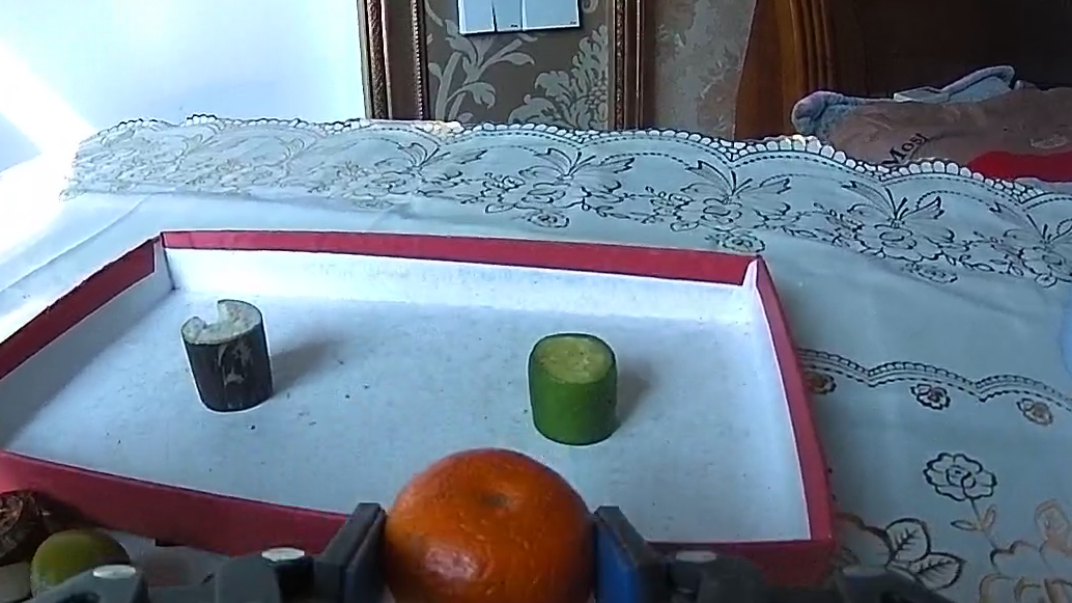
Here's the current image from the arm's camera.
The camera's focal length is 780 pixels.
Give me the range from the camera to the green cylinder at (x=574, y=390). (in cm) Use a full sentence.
Seen from the camera, the green cylinder at (x=574, y=390) lies at a depth of 26.4 cm.
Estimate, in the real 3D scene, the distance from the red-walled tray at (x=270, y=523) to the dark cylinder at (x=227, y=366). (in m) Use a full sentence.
From the red-walled tray at (x=270, y=523) to the dark cylinder at (x=227, y=366) it is 0.102 m.
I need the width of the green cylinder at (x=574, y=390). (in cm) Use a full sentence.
Width-wise, the green cylinder at (x=574, y=390) comes in at 3.1 cm.
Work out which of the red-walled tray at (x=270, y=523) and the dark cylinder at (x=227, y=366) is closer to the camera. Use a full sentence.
Between the red-walled tray at (x=270, y=523) and the dark cylinder at (x=227, y=366), the one more in the foreground is the red-walled tray.
